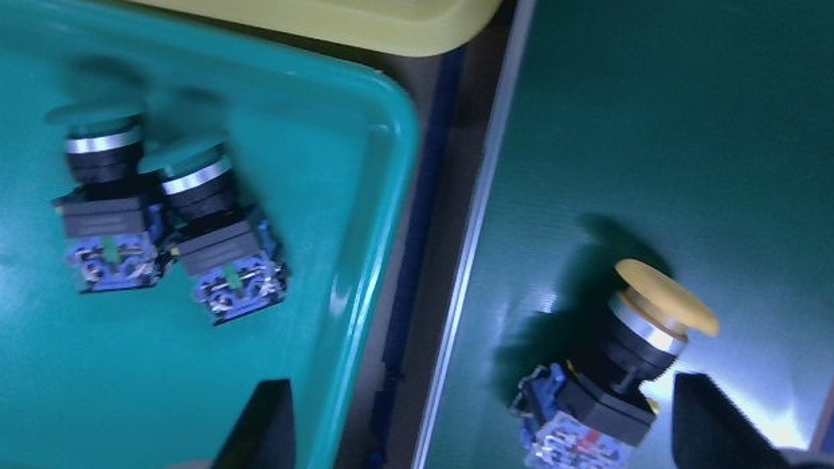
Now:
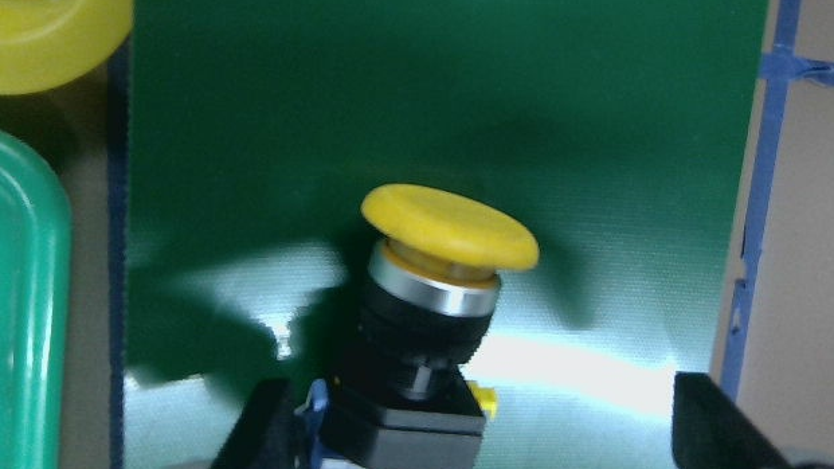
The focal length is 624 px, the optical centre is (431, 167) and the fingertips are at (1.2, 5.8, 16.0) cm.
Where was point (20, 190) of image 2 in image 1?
[396, 121]
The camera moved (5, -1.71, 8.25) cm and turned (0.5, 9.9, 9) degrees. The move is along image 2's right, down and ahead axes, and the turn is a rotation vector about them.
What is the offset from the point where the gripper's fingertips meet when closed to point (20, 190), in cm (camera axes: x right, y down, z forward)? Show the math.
In image 1: (396, 121)
Lens distortion: small
Corrected for the turn = (396, 121) rotated by (-0.5, -9.9, -9) degrees = (280, 140)
Shift in x = 280 − 20 = 260 px
Pixels from centre = 280 − 431 = -151 px
Depth = (focal length × move right − pixels from centre × move ahead) ÷ shift = (624 × 5 − (-151) × 8.25) ÷ 260 = (3120 − (-1245.75)) ÷ 260 = 4365.75 ÷ 260 = 16.8 cm
Right of the camera = (x − centre x) × depth ÷ focal length = (20 − 431) × 16.8 ÷ 624 = -11.1 cm
Down from the camera = (y − centre y) × depth ÷ focal length = (190 − 167) × 16.8 ÷ 624 = 0.6 cm
From the fingertips = (right, down, depth) − fingertips = (-11.1, 0.6, 16.8) − (1.2, 5.8, 16.0) = (-12.3, -5.2, 0.8) cm
Between the fingers? no
